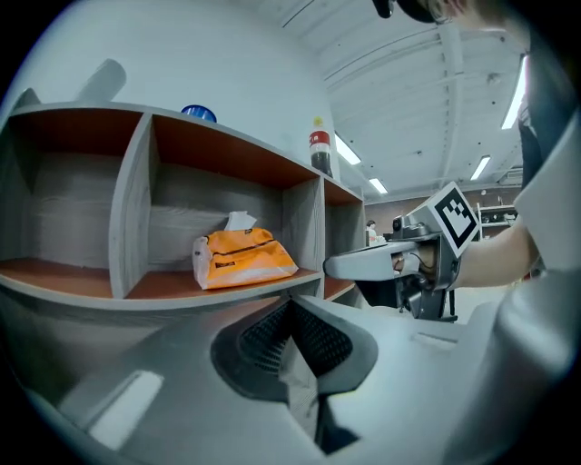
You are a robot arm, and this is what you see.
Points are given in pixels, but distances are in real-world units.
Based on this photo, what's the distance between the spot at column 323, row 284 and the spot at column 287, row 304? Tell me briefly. Just about 7.7 inches.
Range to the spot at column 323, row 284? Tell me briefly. It's roughly 10.6 inches from the lens.
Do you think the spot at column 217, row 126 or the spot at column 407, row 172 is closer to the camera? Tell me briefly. The spot at column 217, row 126.
